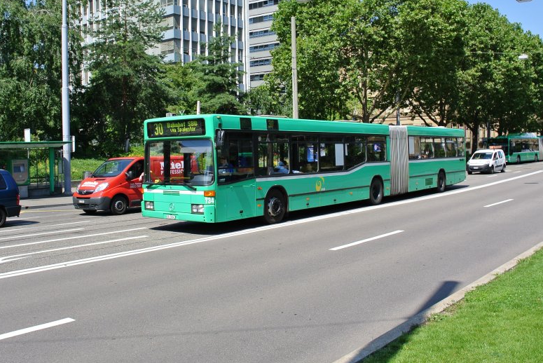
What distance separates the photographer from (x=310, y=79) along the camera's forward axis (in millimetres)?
36912

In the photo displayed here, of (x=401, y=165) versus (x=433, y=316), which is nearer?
(x=433, y=316)

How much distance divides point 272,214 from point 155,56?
2784 cm

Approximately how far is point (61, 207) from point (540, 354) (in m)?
21.1

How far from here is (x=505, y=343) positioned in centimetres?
516

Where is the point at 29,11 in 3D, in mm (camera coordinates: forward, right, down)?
(35020, -15488, -10856)

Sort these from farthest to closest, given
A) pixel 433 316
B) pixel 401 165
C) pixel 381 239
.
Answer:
pixel 401 165, pixel 381 239, pixel 433 316

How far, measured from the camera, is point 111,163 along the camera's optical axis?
19.7 metres

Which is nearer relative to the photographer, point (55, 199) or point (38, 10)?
point (55, 199)

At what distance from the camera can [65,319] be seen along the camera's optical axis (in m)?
6.62

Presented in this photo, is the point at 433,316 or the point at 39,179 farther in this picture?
the point at 39,179

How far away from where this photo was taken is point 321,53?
35511 mm

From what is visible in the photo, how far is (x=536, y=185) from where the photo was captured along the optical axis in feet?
88.7

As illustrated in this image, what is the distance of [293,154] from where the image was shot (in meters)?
16.1

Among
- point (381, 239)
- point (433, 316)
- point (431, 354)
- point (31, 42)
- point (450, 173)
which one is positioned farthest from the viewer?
point (31, 42)

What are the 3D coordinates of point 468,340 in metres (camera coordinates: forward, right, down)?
(5.33, 1.86, 1.50)

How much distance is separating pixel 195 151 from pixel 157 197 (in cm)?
170

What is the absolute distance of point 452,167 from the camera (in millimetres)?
26003

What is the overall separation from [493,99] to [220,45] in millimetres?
29795

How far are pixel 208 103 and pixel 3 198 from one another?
23797 mm

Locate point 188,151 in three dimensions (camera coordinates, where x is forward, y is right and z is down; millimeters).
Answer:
(13821, -2062, -762)

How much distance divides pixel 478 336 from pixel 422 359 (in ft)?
2.91

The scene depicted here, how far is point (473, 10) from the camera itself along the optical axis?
52.0 metres
